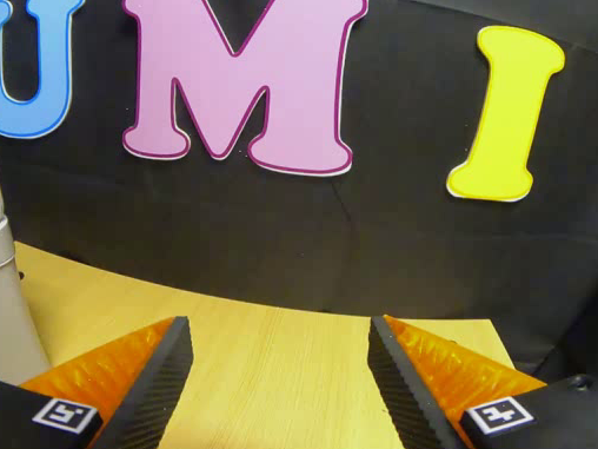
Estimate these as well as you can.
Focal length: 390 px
Determine the additional camera distance of point (575, 304) over the wooden table at (278, 393). -> about 6.5 in
If I'm looking through this camera, how far away is point (334, 325)? -> about 25.7 in
Estimate the camera's range to point (373, 71). -> about 17.4 in
Between point (286, 193) and point (371, 436), which is further from where the shot was taken? -> point (286, 193)
